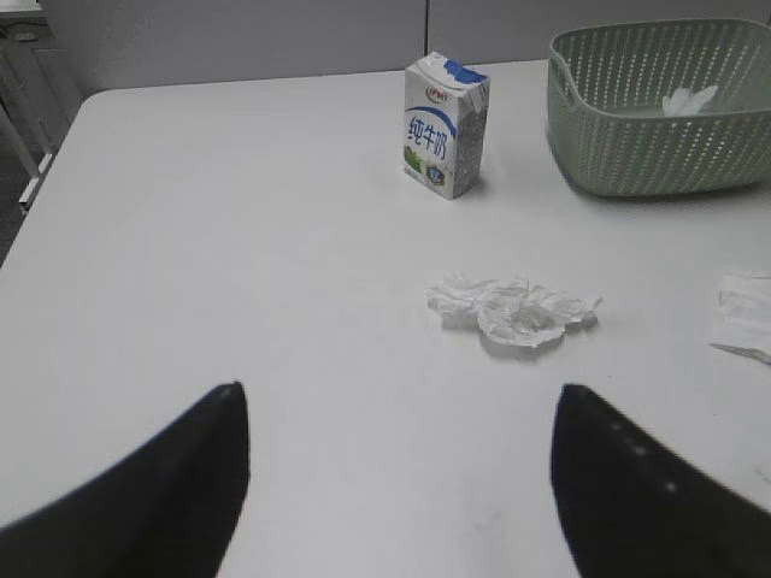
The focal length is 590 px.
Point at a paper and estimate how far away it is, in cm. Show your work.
Position in the image: (518, 313)
Opposite edges: (428, 301), (584, 321)
Apparent size = √((584 − 428)² + (321 − 301)²) = 157 px
True size ≈ 11.3 cm
Distance = focal length × true size ÷ apparent size = 590 × 11.3 ÷ 157 = 42.5 cm
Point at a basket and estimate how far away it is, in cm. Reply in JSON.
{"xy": [617, 145], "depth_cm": 47.0}
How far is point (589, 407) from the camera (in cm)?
10.6
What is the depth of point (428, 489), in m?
0.355
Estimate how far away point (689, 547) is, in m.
0.070
